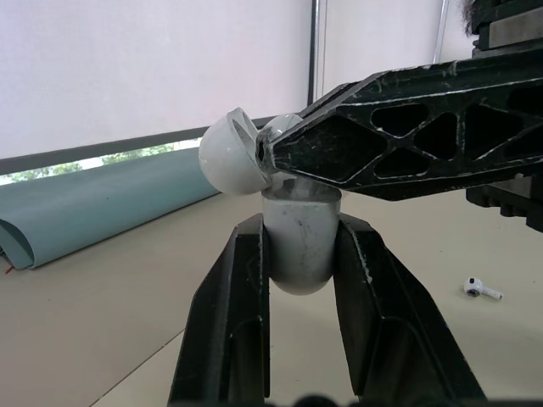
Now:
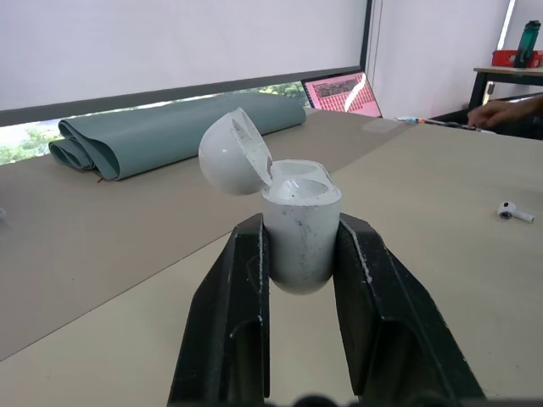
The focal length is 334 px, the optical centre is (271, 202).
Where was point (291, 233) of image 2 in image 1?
moved
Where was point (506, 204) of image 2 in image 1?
[471, 280]
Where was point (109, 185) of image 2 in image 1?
[21, 276]
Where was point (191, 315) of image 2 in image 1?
on the gripper
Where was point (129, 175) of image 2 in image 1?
[46, 262]
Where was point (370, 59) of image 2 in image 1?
hidden
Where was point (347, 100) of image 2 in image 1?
hidden
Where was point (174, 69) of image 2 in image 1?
[113, 121]
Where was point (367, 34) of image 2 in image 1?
[313, 81]
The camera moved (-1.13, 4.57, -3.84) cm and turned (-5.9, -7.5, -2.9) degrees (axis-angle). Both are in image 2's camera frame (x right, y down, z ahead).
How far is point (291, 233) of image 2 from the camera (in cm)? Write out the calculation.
In image 1: it moved, so can't triangulate
Depth by eye ≈ 8.0 cm
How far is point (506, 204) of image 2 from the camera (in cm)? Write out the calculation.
In image 1: (471, 280)
Lens distortion: small
Corrected for the turn = (471, 280) rotated by (5.9, 7.5, 2.9) degrees = (527, 262)
Parallax in y = 262 - 204 = 58 px
Pixels from centre = 262 - 202 = 60 px
Depth = (focal length × move down - pixels from centre × move ahead) / parallax = (334 × 4.57 - 60 × (-3.84)) / 58 = (1526.38 - (-230.4)) / 58 = 1756.78 / 58 = 30.3 cm
